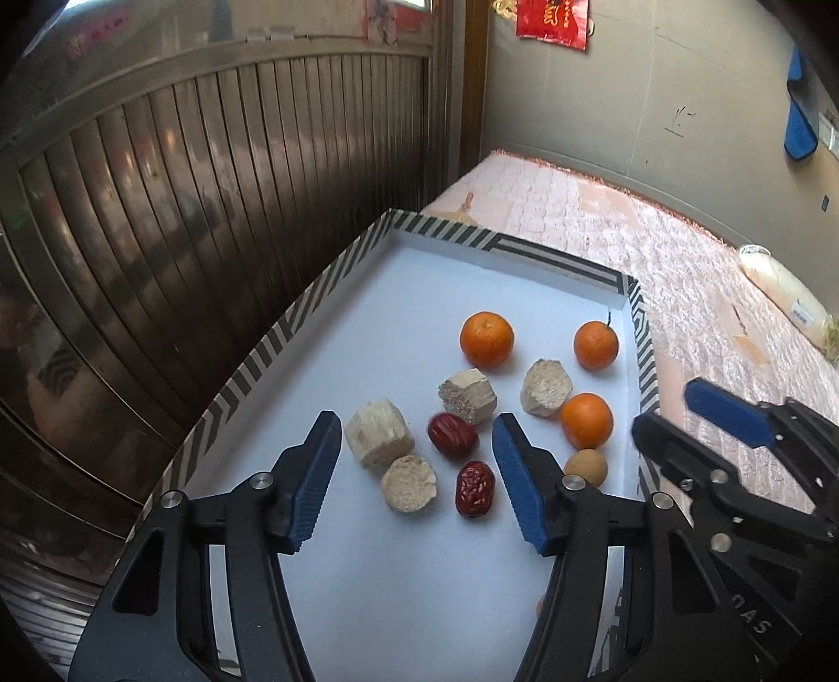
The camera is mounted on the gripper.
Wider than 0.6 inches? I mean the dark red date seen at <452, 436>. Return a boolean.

True

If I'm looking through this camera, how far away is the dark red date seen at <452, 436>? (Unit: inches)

The dark red date seen at <452, 436> sits about 6.1 inches away.

